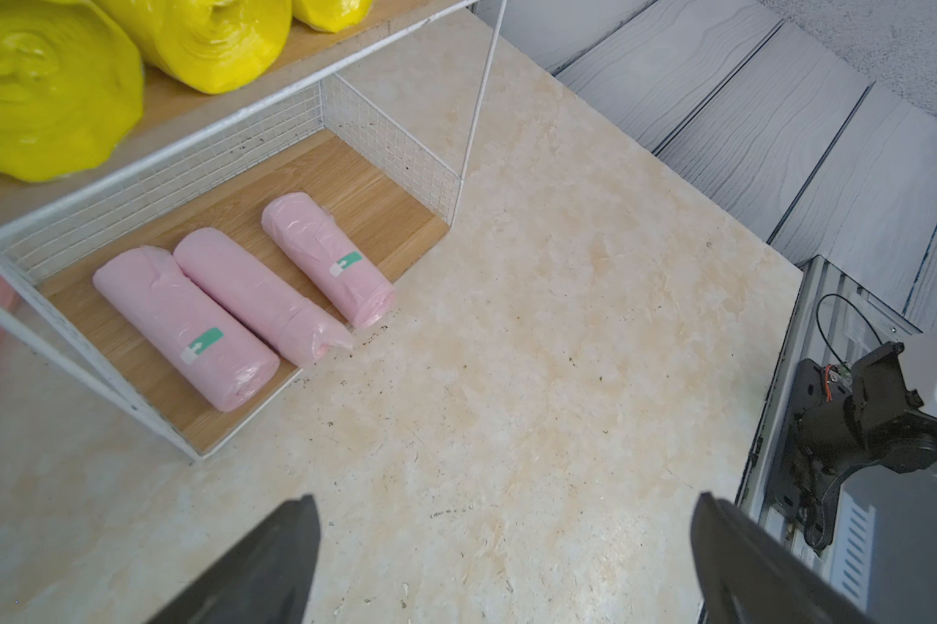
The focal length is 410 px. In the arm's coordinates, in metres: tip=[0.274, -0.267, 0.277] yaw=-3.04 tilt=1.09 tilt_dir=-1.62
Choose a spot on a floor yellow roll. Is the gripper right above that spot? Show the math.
Floor yellow roll: pixel (16, 67)
Going straight down, the gripper lands at: (399, 560)
Error right in the picture ≈ -0.133 m
Error up in the picture ≈ 0.093 m
Picture right, in the arm's axes = (cos(yaw), sin(yaw)) = (cos(-3.04), sin(-3.04)) = (-0.995, -0.101)
Picture up, in the arm's axes = (-sin(yaw), cos(yaw)) = (0.101, -0.995)
Move = error right × picture right + error up × picture up = -0.133 × (-0.995, -0.101) + 0.093 × (0.101, -0.995) = (0.142, -0.079) m
New position = tip + move = (0.274, -0.267) + (0.142, -0.079) = (0.416, -0.346) m
Distance to move = √(0.142² + (-0.079)²) = 0.162 m
Lined up (within 0.02 m)? 0.162 ≥ 0.02, so no
